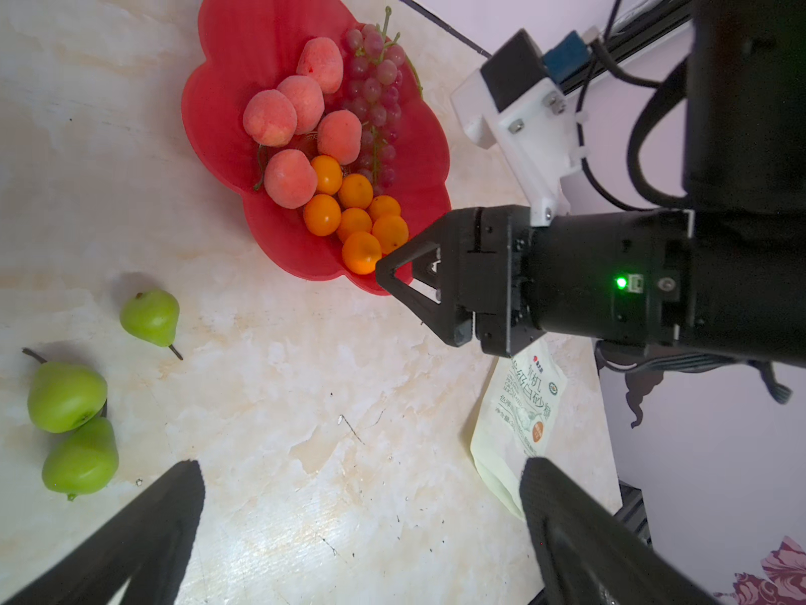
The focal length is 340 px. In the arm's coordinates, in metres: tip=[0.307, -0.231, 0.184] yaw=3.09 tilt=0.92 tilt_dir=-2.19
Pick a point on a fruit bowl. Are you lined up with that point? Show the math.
Fruit bowl: at (255, 34)
Spot straight below the gripper: (211, 428)
Offset right in the picture ≈ -0.005 m, ignoring height (the point only appears right of the landing spot because of the viewpoint)
Offset up in the picture ≈ 0.275 m
Picture right, in the arm's axes = (cos(yaw), sin(yaw)) = (cos(3.09), sin(3.09)) = (-0.999, 0.052)
Picture up, in the arm's axes = (-sin(yaw), cos(yaw)) = (-0.052, -0.999)
Move = offset right × picture right + offset up × picture up = -0.005 × (-0.999, 0.052) + 0.275 × (-0.052, -0.999) = (-0.009, -0.275) m
Goal = tip + move = (0.307, -0.231) + (-0.009, -0.275) = (0.298, -0.506) m
Length of the move = √((-0.009)² + (-0.275)²) = 0.275 m
Lined up (within 0.02 m)? 0.275 ≥ 0.02, so no
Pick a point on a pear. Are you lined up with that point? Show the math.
Pear: at (80, 467)
Spot straight below the gripper: (211, 428)
Offset right in the picture ≈ -0.067 m
Offset up in the picture ≈ -0.010 m
Picture right, in the arm's axes = (cos(yaw), sin(yaw)) = (cos(3.09), sin(3.09)) = (-0.999, 0.052)
Picture up, in the arm's axes = (-sin(yaw), cos(yaw)) = (-0.052, -0.999)
Move = offset right × picture right + offset up × picture up = -0.067 × (-0.999, 0.052) + (-0.010) × (-0.052, -0.999) = (0.067, 0.007) m
Goal = tip + move = (0.307, -0.231) + (0.067, 0.007) = (0.374, -0.224) m
Length of the move = √(0.067² + 0.007²) = 0.067 m
Lined up (within 0.02 m)? 0.067 ≥ 0.02, so no
